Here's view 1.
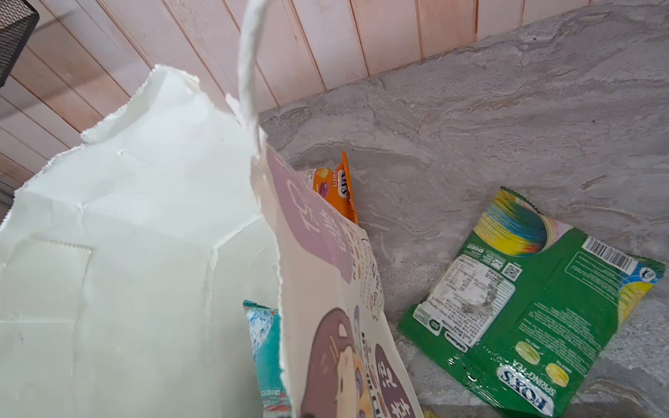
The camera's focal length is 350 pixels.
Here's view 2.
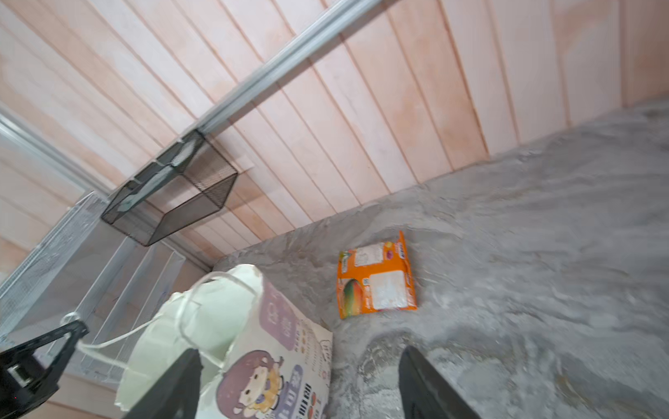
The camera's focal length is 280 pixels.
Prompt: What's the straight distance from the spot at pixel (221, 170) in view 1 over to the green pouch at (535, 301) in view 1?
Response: Estimated: 0.276 meters.

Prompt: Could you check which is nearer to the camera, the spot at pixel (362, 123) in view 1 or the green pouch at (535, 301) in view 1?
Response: The green pouch at (535, 301) in view 1 sits closer.

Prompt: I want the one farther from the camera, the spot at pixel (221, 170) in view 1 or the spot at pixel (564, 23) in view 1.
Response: The spot at pixel (564, 23) in view 1.

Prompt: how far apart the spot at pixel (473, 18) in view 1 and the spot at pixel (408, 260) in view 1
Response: It comes to 0.291 meters.

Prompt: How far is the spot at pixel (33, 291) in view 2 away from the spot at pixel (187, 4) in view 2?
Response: Around 0.668 meters, point to point.

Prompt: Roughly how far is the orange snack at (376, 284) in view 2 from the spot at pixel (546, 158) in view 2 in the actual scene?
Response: Somewhere around 0.349 meters.

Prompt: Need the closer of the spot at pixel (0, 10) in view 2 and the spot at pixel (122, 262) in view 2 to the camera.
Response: Closer: the spot at pixel (0, 10) in view 2

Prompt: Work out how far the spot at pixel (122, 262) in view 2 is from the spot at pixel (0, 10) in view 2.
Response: approx 0.561 meters

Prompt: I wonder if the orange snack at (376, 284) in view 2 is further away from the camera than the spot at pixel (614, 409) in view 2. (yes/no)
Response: Yes

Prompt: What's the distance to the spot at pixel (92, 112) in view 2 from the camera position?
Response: About 0.590 meters.

